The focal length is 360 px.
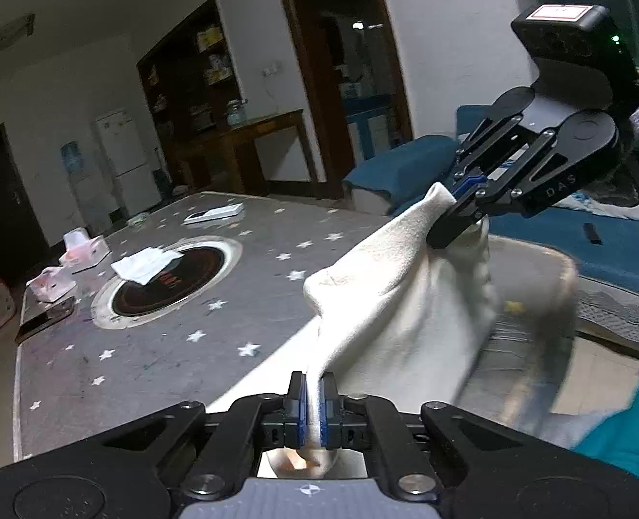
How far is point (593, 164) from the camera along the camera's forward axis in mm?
154

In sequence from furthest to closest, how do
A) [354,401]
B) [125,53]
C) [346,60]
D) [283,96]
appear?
[125,53] → [346,60] → [283,96] → [354,401]

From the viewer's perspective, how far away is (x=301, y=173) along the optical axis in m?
3.068

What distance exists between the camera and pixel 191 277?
60.7cm

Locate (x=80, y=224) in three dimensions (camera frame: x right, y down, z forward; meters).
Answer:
(-3.242, -0.553, 4.135)

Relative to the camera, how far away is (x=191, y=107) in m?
4.240

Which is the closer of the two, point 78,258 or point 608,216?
point 78,258

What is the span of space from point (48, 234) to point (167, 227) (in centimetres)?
432.0

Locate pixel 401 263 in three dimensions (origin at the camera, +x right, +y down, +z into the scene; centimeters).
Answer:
(4.4, 0.2, 19.2)

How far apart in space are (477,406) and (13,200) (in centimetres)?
520.3

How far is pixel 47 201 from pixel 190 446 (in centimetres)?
518.5

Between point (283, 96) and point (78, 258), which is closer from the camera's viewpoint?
point (78, 258)

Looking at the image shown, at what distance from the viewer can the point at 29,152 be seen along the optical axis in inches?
135.02

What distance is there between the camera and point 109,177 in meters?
4.185

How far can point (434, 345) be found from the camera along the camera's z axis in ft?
0.702

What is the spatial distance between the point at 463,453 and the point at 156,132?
542.5cm

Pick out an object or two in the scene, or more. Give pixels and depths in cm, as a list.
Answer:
- cream cloth (388, 301): 18.1 cm

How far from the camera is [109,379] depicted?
1.269 feet
